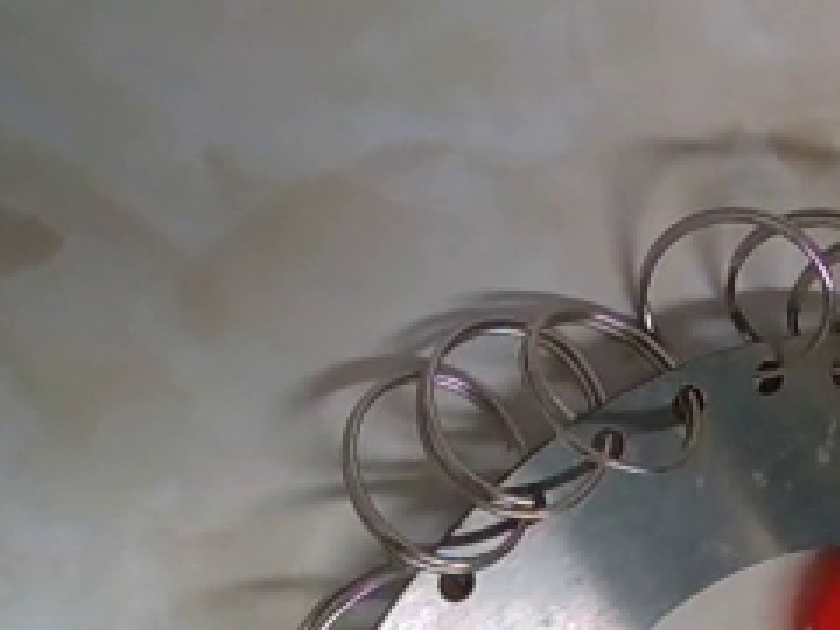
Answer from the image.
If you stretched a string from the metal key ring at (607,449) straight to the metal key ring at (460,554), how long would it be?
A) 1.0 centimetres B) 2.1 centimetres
B
